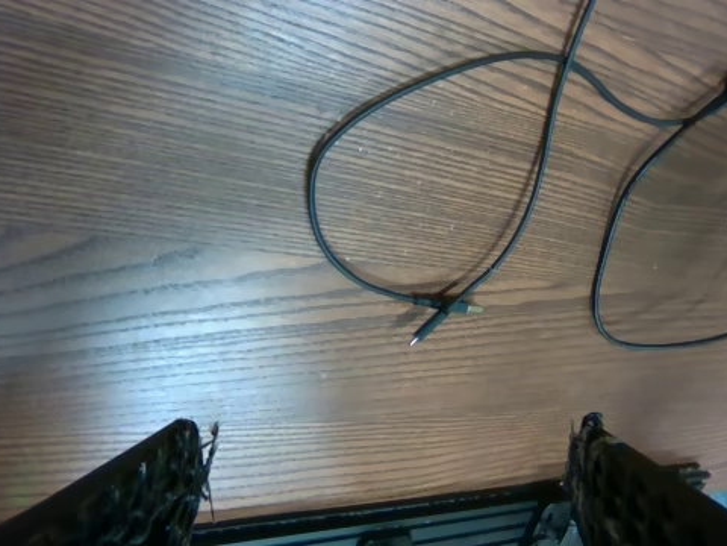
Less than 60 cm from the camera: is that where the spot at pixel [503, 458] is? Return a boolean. True
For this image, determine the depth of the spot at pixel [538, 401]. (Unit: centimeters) Approximately 40.6 cm.
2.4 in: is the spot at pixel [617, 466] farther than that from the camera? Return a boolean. True
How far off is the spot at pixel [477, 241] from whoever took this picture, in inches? Approximately 12.5 in.
